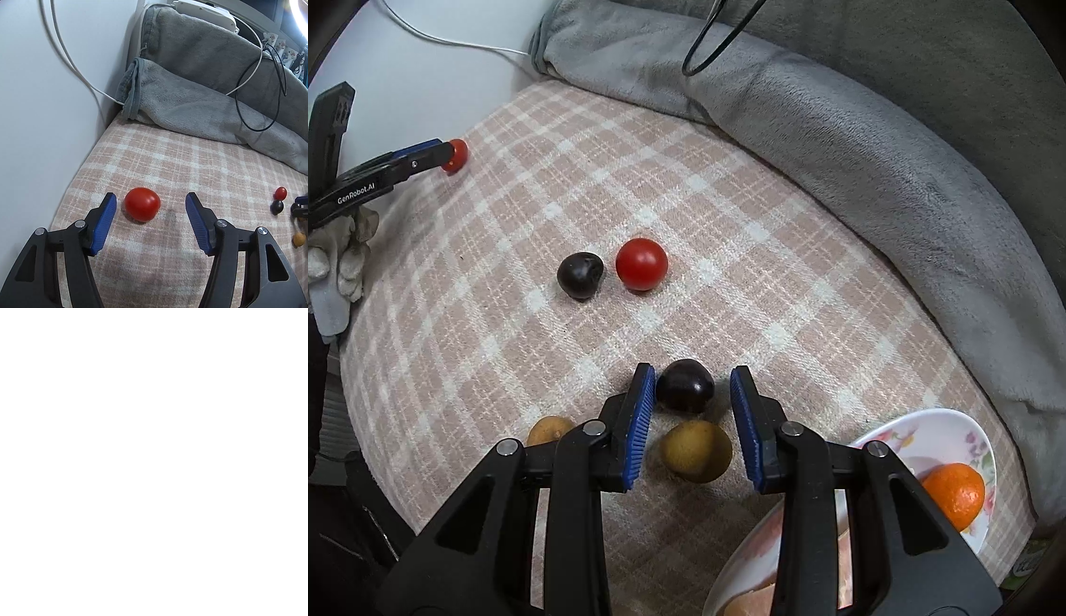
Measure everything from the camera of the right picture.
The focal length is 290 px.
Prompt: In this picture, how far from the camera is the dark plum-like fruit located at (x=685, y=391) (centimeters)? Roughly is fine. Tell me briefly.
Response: Estimated at 11 cm.

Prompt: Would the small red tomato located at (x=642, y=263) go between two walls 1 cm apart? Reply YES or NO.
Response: NO

